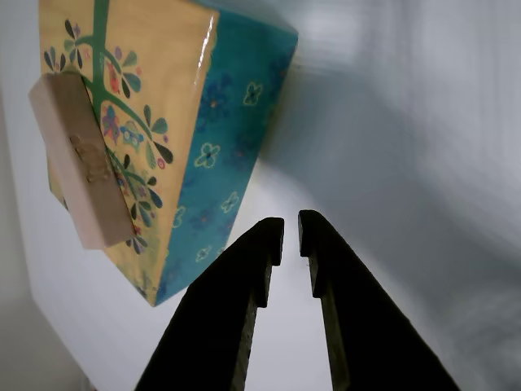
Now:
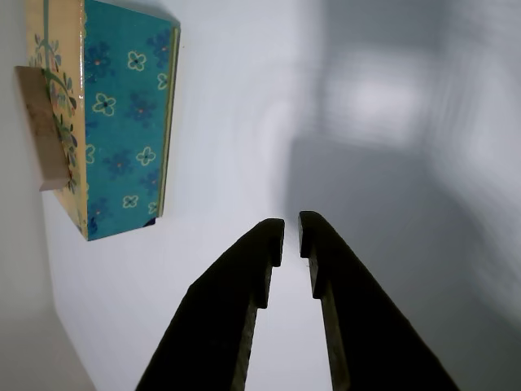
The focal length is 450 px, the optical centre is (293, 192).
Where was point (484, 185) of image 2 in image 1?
out of view
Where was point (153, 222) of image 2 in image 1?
hidden
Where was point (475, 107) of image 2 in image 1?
out of view
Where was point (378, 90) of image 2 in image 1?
out of view
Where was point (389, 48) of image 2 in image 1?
out of view
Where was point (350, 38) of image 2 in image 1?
out of view
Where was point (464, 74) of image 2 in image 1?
out of view
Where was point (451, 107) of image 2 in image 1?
out of view
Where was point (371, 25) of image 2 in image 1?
out of view
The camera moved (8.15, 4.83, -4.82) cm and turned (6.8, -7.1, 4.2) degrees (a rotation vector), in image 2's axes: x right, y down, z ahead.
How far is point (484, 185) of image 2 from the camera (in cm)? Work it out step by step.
Same point in image 1: out of view, so can't triangulate
Depth by eye: about 13.9 cm
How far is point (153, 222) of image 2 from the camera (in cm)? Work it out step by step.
Same point in image 1: hidden, so can't triangulate
Depth by eye: about 26.2 cm
